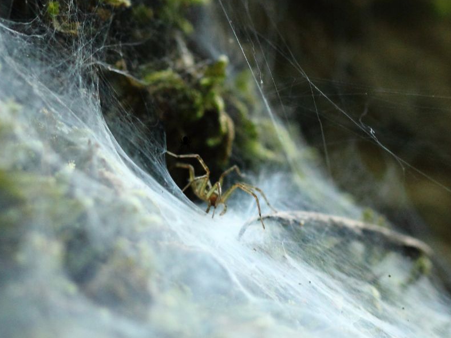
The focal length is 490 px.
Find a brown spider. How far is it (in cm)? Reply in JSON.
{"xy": [216, 189], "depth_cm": 13.5}
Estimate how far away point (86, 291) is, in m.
0.076
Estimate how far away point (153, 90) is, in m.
0.143
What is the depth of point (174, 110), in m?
0.147
